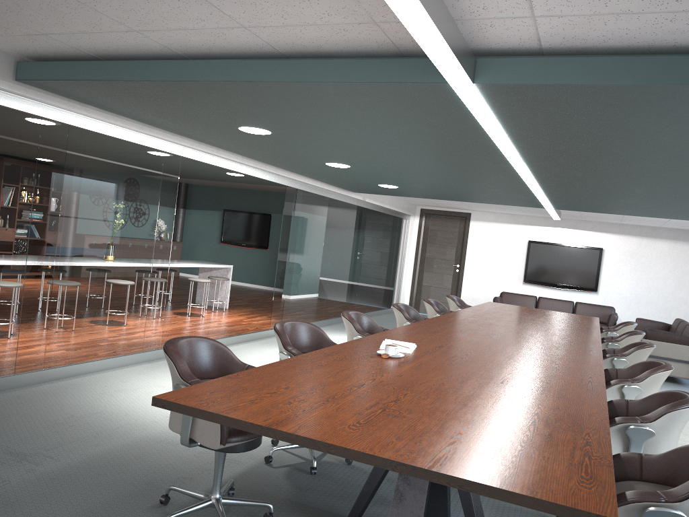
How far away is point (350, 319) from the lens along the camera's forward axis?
4289 mm

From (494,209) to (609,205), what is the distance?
4130 millimetres

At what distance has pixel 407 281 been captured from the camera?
1227 centimetres

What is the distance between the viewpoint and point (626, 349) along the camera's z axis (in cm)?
499

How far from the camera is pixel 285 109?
3633 mm

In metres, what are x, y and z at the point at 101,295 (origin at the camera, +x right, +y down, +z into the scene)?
(-1.94, 0.30, 4.78)

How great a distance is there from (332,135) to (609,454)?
3036mm

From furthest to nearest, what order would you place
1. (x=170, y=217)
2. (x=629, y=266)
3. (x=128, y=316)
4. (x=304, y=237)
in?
(x=629, y=266)
(x=304, y=237)
(x=170, y=217)
(x=128, y=316)

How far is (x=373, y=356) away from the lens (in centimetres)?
307

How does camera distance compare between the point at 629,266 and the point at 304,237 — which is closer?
the point at 304,237

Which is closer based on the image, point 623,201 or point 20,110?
point 20,110

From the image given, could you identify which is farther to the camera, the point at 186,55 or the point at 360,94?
the point at 186,55

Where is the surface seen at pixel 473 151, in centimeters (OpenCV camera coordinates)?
(93, -77, 432)

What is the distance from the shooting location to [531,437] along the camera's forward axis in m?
1.97

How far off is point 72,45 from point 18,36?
11.2 inches

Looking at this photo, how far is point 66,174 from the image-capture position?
432 cm

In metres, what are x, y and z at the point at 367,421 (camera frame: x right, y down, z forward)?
(0.07, 0.53, 1.92)

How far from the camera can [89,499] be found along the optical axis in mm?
2656

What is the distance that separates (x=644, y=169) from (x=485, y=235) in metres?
7.49

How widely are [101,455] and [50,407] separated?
0.89m

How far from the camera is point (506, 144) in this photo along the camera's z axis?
12.6 ft

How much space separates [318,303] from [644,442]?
20.4 feet

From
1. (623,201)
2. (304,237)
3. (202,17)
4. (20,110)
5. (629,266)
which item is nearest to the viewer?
(202,17)
